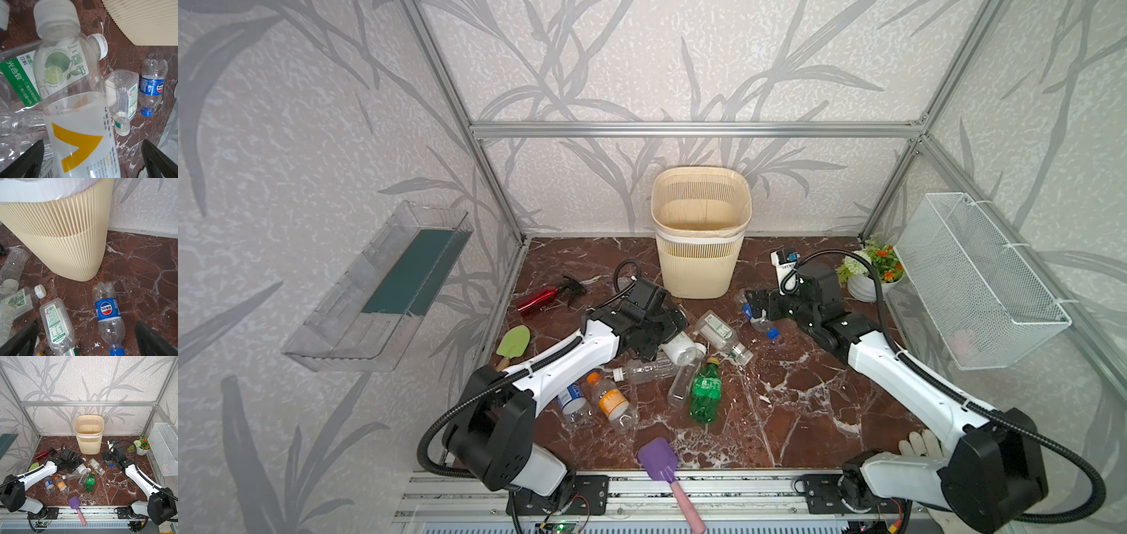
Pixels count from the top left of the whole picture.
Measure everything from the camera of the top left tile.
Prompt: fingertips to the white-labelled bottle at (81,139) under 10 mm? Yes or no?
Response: No.

